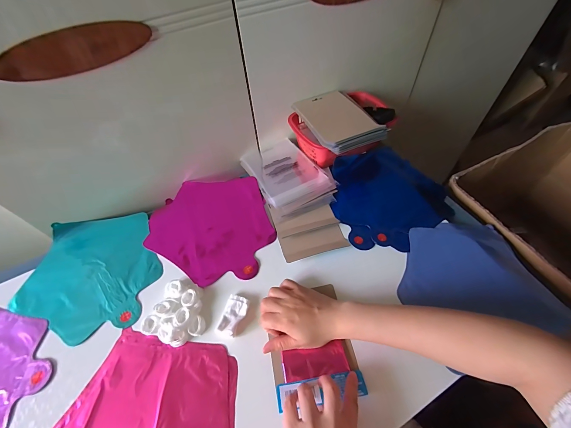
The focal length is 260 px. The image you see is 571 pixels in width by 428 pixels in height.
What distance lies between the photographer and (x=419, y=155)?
132.6 cm

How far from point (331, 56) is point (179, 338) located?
70.1 centimetres

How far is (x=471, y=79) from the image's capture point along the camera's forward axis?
3.404ft

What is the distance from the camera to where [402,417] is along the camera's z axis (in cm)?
33.5

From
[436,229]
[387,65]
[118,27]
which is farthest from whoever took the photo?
[387,65]

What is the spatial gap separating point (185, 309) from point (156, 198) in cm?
30.8

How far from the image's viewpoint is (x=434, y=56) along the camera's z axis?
1054mm

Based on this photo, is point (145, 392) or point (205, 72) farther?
point (205, 72)

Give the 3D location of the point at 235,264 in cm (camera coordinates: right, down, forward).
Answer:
(-8.7, 8.8, 45.5)

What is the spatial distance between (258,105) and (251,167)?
9.24 inches

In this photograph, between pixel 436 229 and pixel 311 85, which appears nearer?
pixel 436 229

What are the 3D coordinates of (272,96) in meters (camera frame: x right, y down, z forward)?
(-0.036, -0.320, 0.719)

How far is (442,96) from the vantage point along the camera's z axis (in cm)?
112.9

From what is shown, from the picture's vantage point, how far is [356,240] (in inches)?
18.58

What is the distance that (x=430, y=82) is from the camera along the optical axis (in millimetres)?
1121

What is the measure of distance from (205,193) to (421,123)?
3.674ft

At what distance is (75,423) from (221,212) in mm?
360

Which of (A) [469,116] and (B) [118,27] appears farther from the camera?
(A) [469,116]

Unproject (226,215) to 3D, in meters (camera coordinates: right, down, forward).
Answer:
(-0.117, 0.004, 0.519)

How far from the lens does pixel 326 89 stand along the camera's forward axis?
711 millimetres

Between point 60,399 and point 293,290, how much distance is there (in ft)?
1.133

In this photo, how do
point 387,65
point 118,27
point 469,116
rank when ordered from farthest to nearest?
point 469,116 → point 387,65 → point 118,27

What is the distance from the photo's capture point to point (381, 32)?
0.623 metres
